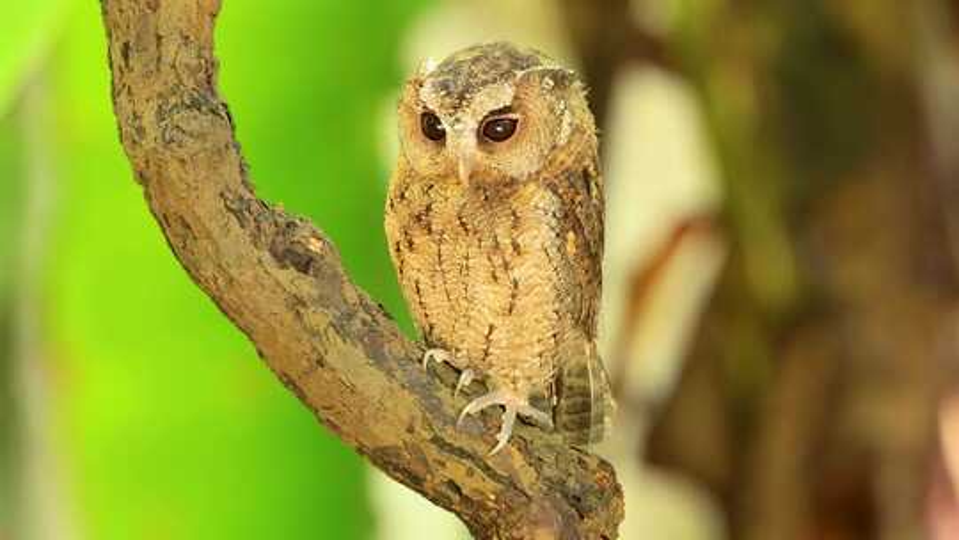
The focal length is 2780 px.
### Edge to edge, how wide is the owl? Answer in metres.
0.09

